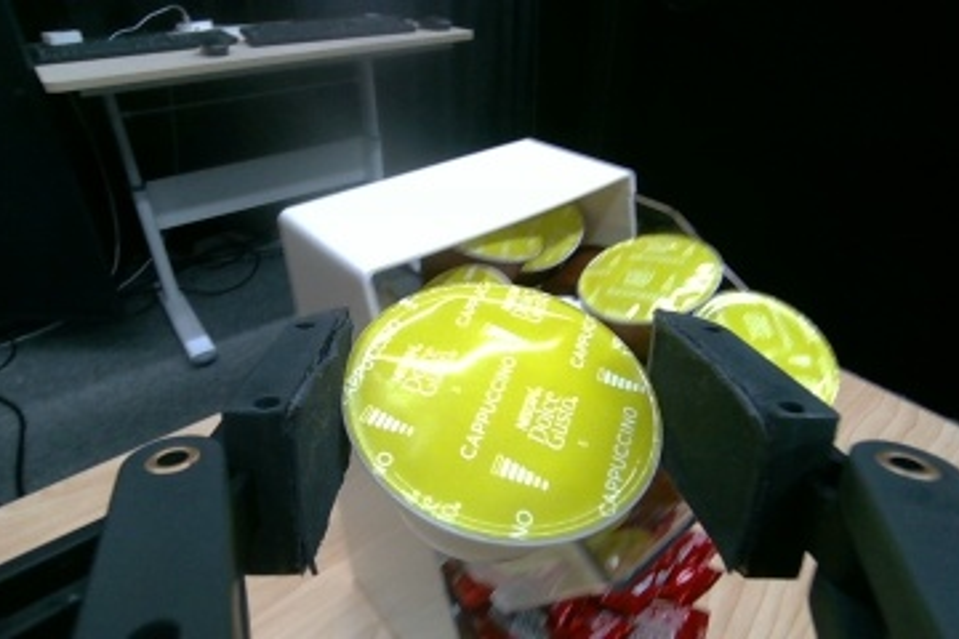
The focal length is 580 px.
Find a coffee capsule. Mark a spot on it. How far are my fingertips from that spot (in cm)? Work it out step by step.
Where the fingertips would meet: pixel (494, 358), depth ≈ 11.4 cm
Coffee capsule: pixel (499, 411), depth ≈ 8.8 cm
Ahead = object depth − fingertip depth = 8.8 − 11.4 = -2.6 cm
Right of the fingertips ≈ -0.1 cm
Down from the fingertips ≈ 0.6 cm
Total distance = √(ahead² + right² + down²) = √((-2.6)² + (-0.1)² + 0.6²) = 2.7 cm
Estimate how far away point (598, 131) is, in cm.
159.7
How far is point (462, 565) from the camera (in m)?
0.235
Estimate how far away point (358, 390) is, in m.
0.089
